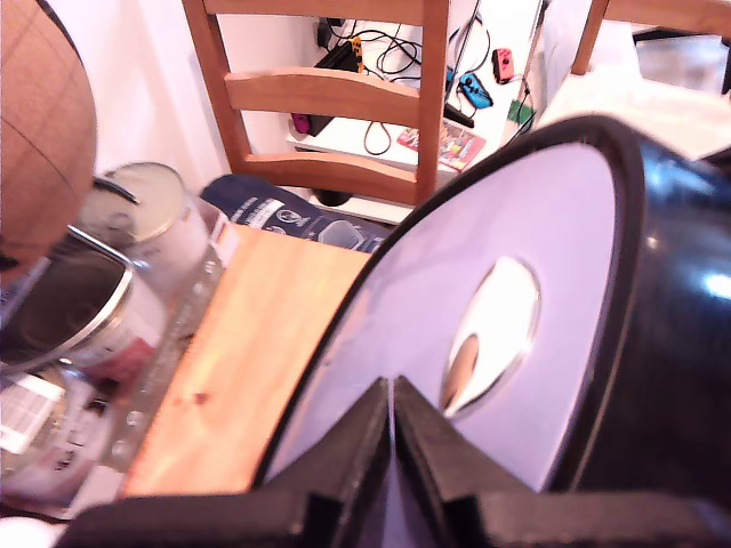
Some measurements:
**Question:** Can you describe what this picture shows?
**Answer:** A dark gripper is in front of a large, shiny black object with a pale lilac face and a round mirror-like centre, with metal tins on the left and a wooden chair back, cables and game controllers behind.

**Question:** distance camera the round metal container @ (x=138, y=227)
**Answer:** ~47.4 centimetres

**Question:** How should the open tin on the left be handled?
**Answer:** Keep it upright and hold it by the outside, in case there is something in it that could spill.

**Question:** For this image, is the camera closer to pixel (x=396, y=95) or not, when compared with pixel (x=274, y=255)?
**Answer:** No

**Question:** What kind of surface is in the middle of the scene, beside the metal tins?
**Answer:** A light wooden surface

